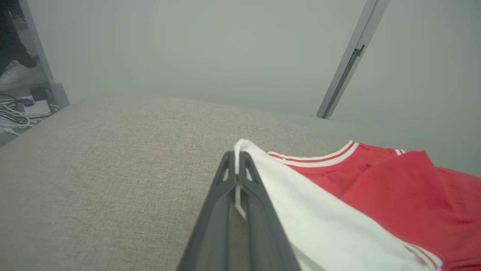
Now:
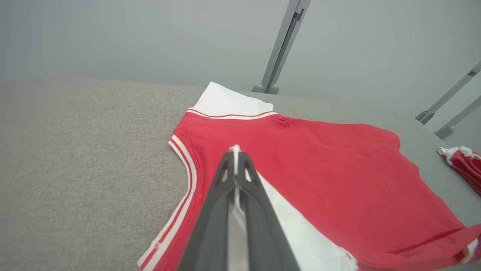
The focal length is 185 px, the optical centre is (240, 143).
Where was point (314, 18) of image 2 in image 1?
[375, 53]
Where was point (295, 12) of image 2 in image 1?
[355, 49]
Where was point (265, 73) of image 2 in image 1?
[322, 105]
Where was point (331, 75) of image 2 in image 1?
[391, 108]
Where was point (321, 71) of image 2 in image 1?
[380, 104]
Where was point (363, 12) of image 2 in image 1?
[426, 47]
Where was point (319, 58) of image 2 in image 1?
[379, 91]
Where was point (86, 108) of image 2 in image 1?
[180, 116]
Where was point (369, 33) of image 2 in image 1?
[433, 67]
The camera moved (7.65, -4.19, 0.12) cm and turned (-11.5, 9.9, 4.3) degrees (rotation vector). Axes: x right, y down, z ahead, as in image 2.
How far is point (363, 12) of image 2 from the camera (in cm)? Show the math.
Match in image 1: (426, 47)
Lens distortion: too large to triangulate
Depth ≈ 58.4 cm
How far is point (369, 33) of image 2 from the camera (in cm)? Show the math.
Match in image 1: (433, 67)
Lens distortion: too large to triangulate
Depth ≈ 63.8 cm
